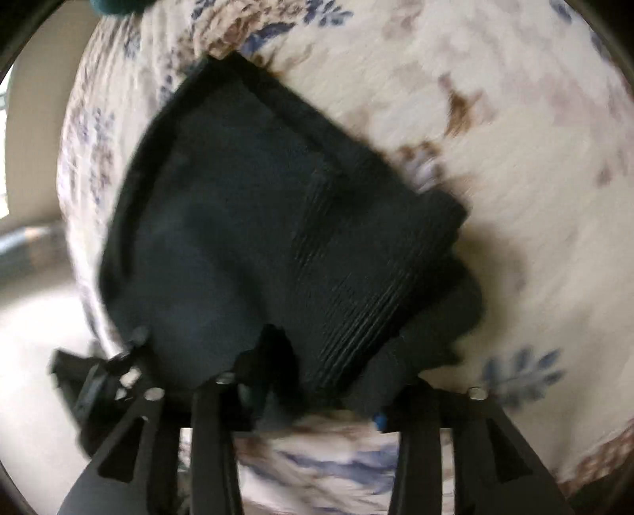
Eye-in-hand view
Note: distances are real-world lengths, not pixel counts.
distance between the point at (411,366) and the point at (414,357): 3 millimeters
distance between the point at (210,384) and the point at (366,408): 54 millimeters
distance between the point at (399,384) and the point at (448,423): 23 millimeters
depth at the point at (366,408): 70 millimeters
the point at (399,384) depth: 64 millimeters
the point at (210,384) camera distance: 72 millimeters
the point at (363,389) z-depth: 70 millimeters
